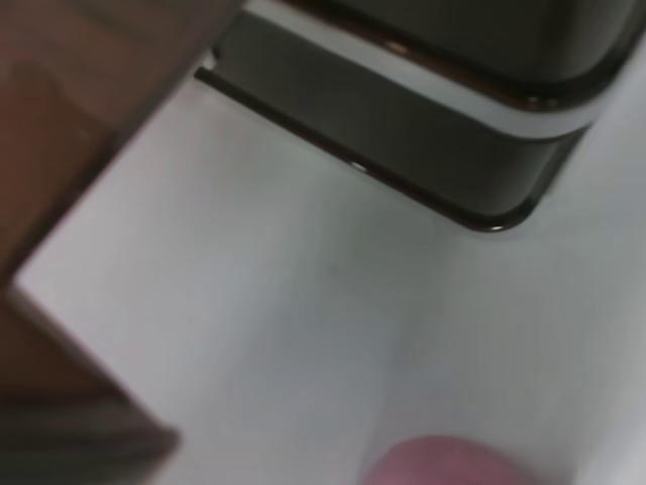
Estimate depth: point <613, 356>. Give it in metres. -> Looks like 0.224 m.
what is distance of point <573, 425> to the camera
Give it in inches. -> About 8.7 in.
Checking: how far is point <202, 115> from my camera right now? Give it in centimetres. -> 25.8 cm, roughly.
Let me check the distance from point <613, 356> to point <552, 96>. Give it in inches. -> I get 4.9 in.
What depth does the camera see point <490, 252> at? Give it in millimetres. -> Depth: 235 mm.
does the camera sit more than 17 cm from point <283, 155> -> Yes
